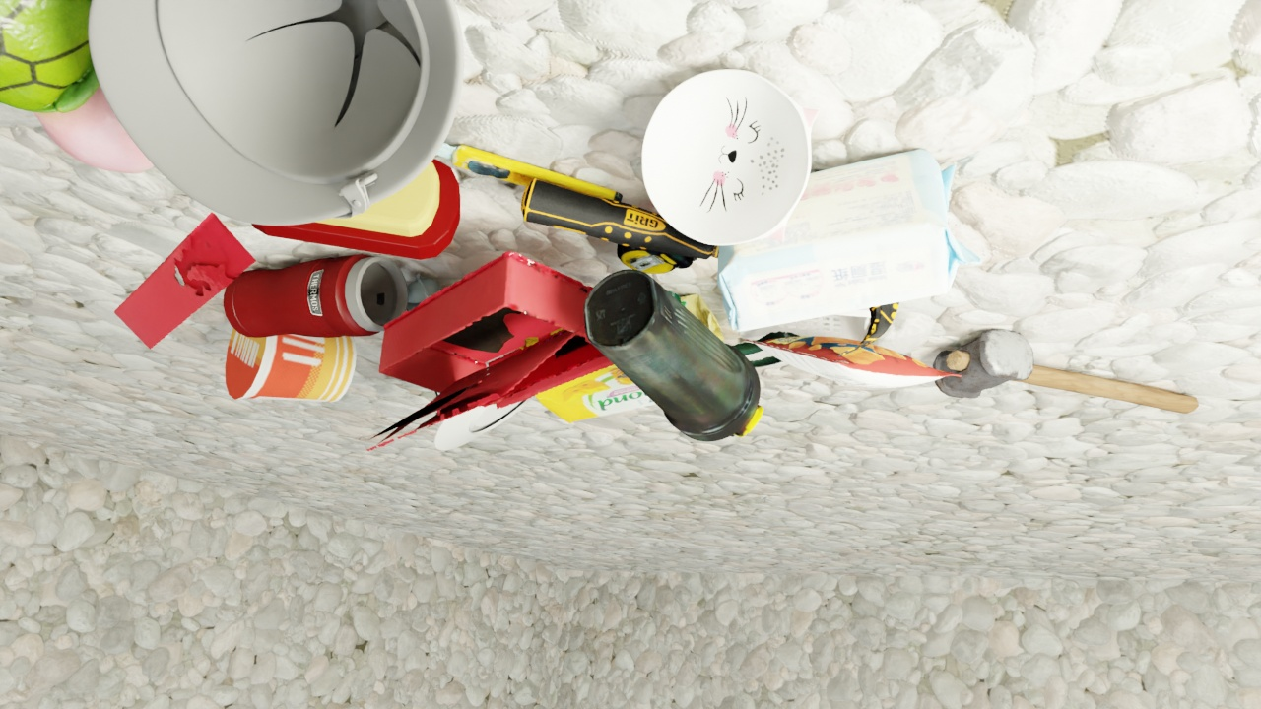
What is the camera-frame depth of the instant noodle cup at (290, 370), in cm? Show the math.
Opposite edges: (225, 364), (353, 371)
True size parallel to the image plane ~ 16.2 cm
Apparent size = sqrt((353 - 225)**2 + (371 - 364)**2) = 128 px
Focal length ~ 900 px
Depth = focal length * true size / apparent size = 900 * 16.2 / 128 = 113.9 cm
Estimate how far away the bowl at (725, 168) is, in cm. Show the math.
Opposite edges: (723, 69), (723, 247)
True size parallel to the image plane ~ 12.1 cm
Apparent size = 247 - 69 = 178 px
Depth = focal length * true size / apparent size = 900 * 12.1 / 178 = 61.2 cm
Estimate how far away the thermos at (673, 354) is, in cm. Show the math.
Opposite edges: (600, 281), (748, 430)
True size parallel to the image plane ~ 18.6 cm
Apparent size = sqrt((748 - 600)**2 + (430 - 281)**2) = 210 px
Depth = focal length * true size / apparent size = 900 * 18.6 / 210 = 79.7 cm
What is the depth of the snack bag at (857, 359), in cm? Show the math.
Opposite edges: (754, 342), (939, 379)
True size parallel to the image plane ~ 17.1 cm
Apparent size = sqrt((939 - 754)**2 + (379 - 342)**2) = 189 px
Depth = focal length * true size / apparent size = 900 * 17.1 / 189 = 81.4 cm
